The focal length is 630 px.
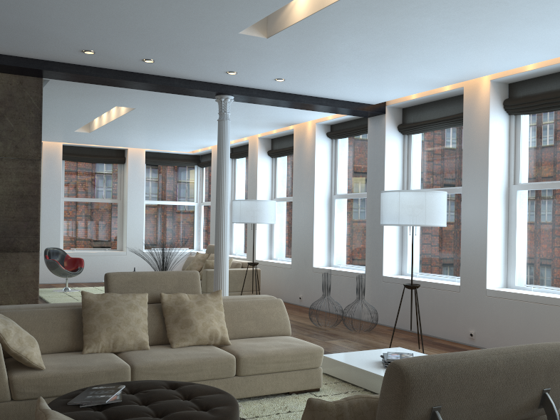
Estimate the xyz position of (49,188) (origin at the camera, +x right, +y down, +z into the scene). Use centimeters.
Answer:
(-489, -46, 1339)

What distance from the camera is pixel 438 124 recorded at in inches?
318

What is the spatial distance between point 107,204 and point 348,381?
10.2 meters

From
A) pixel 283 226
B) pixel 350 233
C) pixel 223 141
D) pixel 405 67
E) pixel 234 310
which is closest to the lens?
pixel 234 310

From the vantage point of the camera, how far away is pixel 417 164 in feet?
28.3

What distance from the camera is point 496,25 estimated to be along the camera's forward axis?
16.9ft

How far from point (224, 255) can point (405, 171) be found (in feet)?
9.50

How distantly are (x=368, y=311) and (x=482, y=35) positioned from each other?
404 cm

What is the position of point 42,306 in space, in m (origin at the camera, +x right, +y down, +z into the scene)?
(-1.79, 0.73, 4.74)

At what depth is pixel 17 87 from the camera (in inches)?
267

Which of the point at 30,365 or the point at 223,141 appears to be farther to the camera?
the point at 223,141

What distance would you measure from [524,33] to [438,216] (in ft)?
6.48

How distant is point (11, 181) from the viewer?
6.75 meters

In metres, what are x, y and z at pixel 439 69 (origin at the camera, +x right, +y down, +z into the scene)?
(1.67, -1.46, 6.62)

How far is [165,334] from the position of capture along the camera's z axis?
4.93 meters

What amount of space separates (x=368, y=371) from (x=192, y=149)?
979 cm

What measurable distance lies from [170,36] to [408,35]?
2.08 metres

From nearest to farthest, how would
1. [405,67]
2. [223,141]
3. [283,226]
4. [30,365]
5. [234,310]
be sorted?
[30,365] < [234,310] < [405,67] < [223,141] < [283,226]

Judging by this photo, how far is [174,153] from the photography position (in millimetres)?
14999

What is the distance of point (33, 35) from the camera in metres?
5.68

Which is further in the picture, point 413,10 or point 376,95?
point 376,95

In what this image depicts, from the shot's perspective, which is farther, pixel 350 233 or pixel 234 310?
pixel 350 233

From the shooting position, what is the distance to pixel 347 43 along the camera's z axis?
18.9 ft
